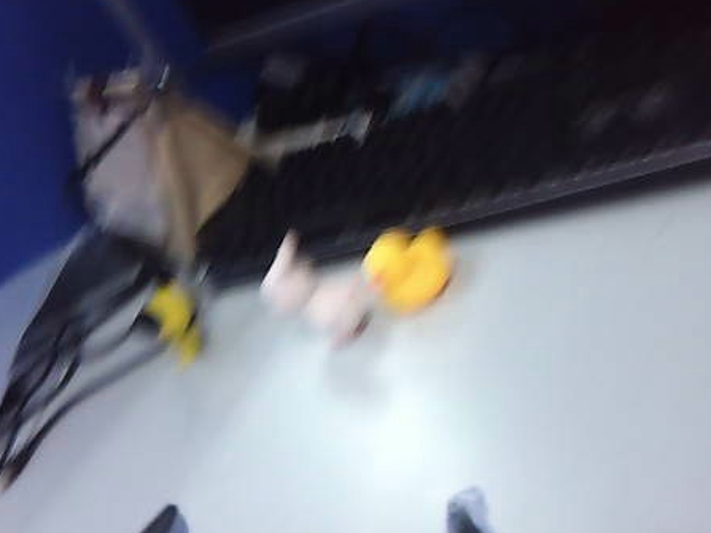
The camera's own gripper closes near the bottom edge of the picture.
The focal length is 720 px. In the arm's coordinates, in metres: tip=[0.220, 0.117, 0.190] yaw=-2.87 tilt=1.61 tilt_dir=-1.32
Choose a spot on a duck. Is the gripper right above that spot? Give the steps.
Duck: pixel (409, 268)
Going straight down, the gripper lands: below the image
Gap right in the image ≈ -0.042 m
Gap up in the image ≈ 0.285 m
Image right, in the arm's axes = (cos(yaw), sin(yaw)) = (cos(-2.87), sin(-2.87)) = (-0.963, -0.268)
Image up, in the arm's axes = (-sin(yaw), cos(yaw)) = (0.268, -0.963)
Move = gap right × image right + gap up × image up = -0.042 × (-0.963, -0.268) + 0.285 × (0.268, -0.963) = (0.117, -0.263) m
Goal = tip + move = (0.220, 0.117) + (0.117, -0.263) = (0.337, -0.146) m
Distance to move = √(0.117² + (-0.263)²) = 0.288 m
Lined up (within 0.02 m)? 0.288 ≥ 0.02, so no
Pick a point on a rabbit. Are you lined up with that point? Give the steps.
Rabbit: pixel (314, 291)
Going straight down, the gripper lands: below the image
Gap right in the image ≈ -0.100 m
Gap up in the image ≈ 0.286 m
Image right, in the arm's axes = (cos(yaw), sin(yaw)) = (cos(-2.87), sin(-2.87)) = (-0.963, -0.268)
Image up, in the arm's axes = (-sin(yaw), cos(yaw)) = (0.268, -0.963)
Move = gap right × image right + gap up × image up = -0.100 × (-0.963, -0.268) + 0.286 × (0.268, -0.963) = (0.173, -0.249) m
Goal = tip + move = (0.220, 0.117) + (0.173, -0.249) = (0.393, -0.132) m
Distance to move = √(0.173² + (-0.249)²) = 0.303 m
Lined up (within 0.02 m)? 0.303 ≥ 0.02, so no
